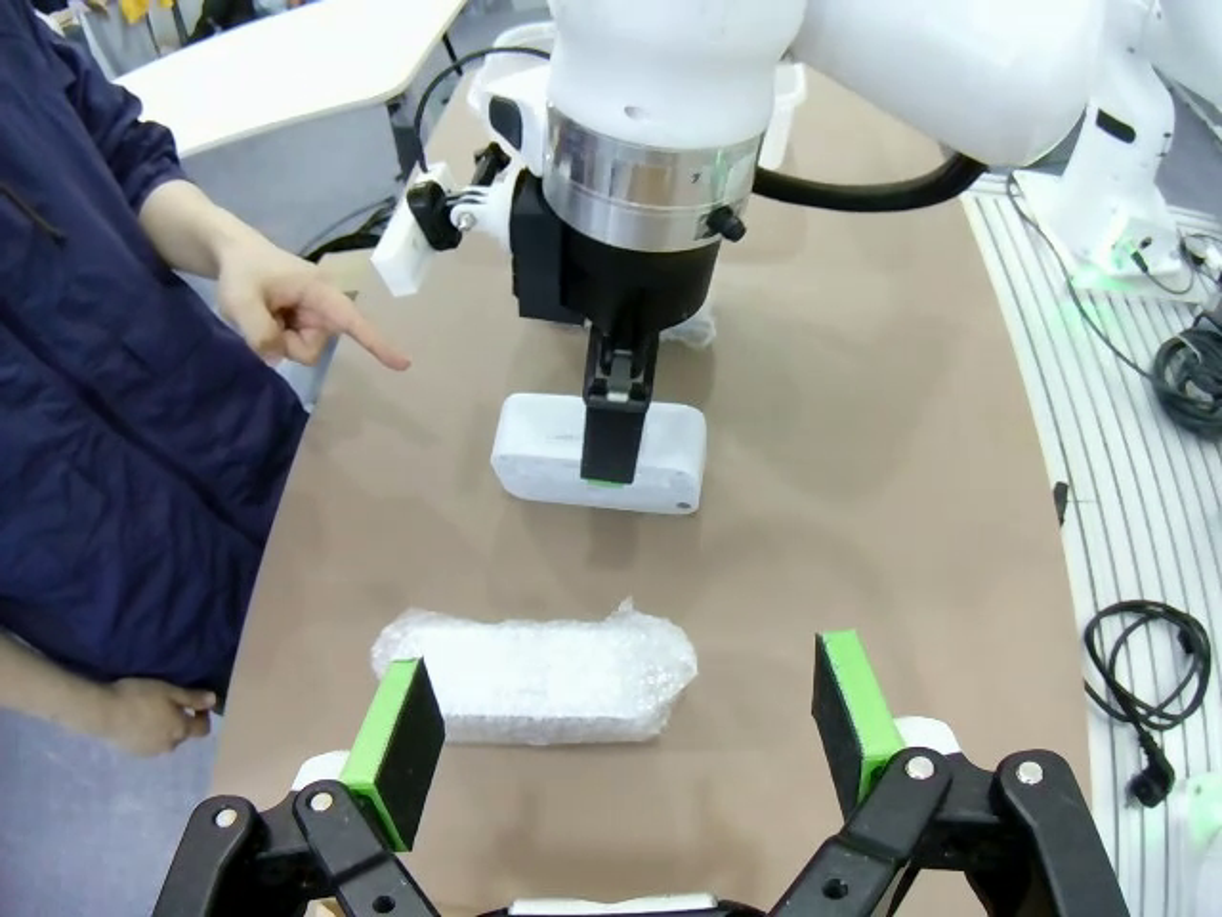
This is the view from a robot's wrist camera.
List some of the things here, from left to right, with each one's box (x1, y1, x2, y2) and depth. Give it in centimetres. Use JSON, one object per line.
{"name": "white table", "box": [116, 0, 464, 159], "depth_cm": 97.9}
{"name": "bubble wrapped package", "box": [372, 600, 697, 745], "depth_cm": 34.4}
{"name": "bubble wrapped package", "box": [661, 298, 716, 350], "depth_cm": 52.9}
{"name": "coiled black cable", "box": [1083, 600, 1212, 808], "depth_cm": 41.6}
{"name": "coiled black cable", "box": [1151, 317, 1222, 439], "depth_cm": 61.9}

